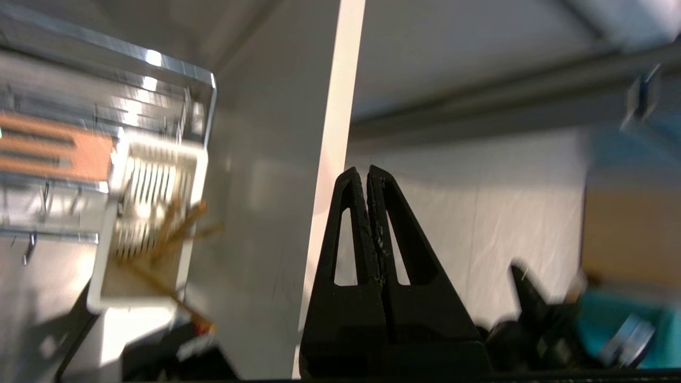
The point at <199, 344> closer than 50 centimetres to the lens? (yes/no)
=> No
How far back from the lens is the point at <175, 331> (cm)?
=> 64.8 centimetres
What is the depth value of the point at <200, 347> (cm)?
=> 67.2 centimetres
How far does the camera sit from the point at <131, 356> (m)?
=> 0.618 metres
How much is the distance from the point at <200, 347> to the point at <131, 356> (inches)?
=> 4.6 inches
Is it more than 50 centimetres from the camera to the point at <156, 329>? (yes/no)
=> Yes
